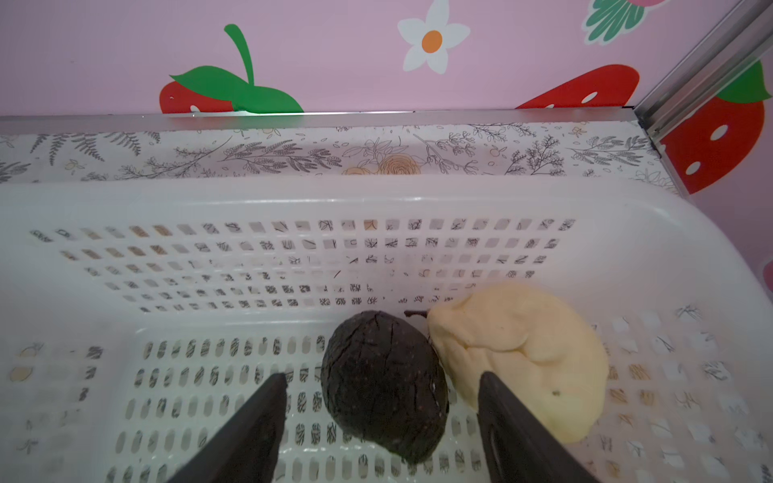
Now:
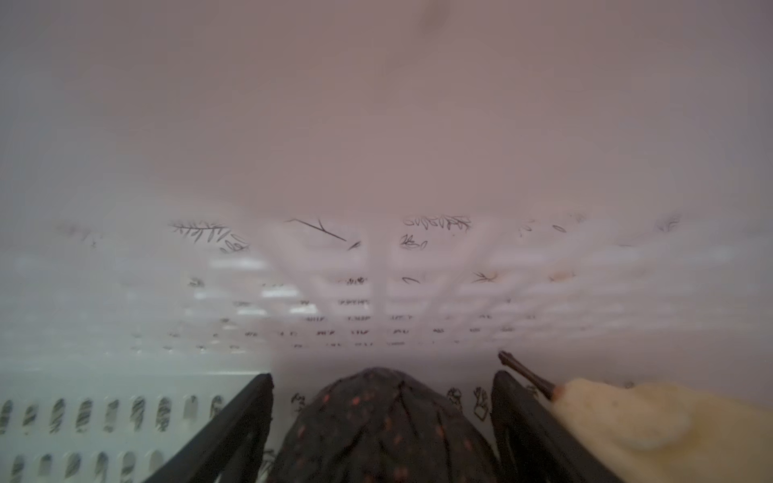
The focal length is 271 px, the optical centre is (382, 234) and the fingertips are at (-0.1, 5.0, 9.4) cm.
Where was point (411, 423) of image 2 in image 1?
[378, 326]
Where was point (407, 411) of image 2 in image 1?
[377, 323]
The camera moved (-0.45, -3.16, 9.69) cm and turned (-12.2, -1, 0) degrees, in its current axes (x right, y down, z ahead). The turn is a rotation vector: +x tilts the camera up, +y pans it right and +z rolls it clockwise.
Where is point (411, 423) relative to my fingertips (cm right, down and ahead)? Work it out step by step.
Match in image 1: (378, 326)
Lens distortion: small
Corrected for the turn = (378, 326) rotated by (12.2, 1, 0) degrees = (383, 265)
Parallax in y = 265 - 423 = -158 px
Pixels from centre = 265 - 234 = 31 px
Depth = (focal length * move down - pixels from centre * move ahead) / parallax = (271 * (-3.16) - 31 * 9.69) / (-158) = (-856.36 - 300.39) / (-158) = -1156.75 / (-158) = 7.3 cm
Right of the camera ~ 0.8 cm
Down from the camera ~ 4.8 cm
Offset = (right, down, depth) - fingertips = (0.8, 4.8, 7.3) - (-0.1, 5.0, 9.4) = (0.9, -0.2, -2.1) cm
Between the fingers? maybe
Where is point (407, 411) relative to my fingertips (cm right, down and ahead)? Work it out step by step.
Match in image 1: (377, 323)
Lens distortion: small
Corrected for the turn = (377, 323) rotated by (12.2, 1, 0) degrees = (382, 262)
Parallax in y = 262 - 411 = -149 px
Pixels from centre = 262 - 234 = 28 px
Depth = (focal length * move down - pixels from centre * move ahead) / parallax = (271 * (-3.16) - 28 * 9.69) / (-149) = (-856.36 - 271.32) / (-149) = -1127.68 / (-149) = 7.6 cm
Right of the camera ~ 0.7 cm
Down from the camera ~ 4.6 cm
Offset = (right, down, depth) - fingertips = (0.7, 4.6, 7.6) - (-0.1, 5.0, 9.4) = (0.8, -0.4, -1.8) cm
Between the fingers? maybe
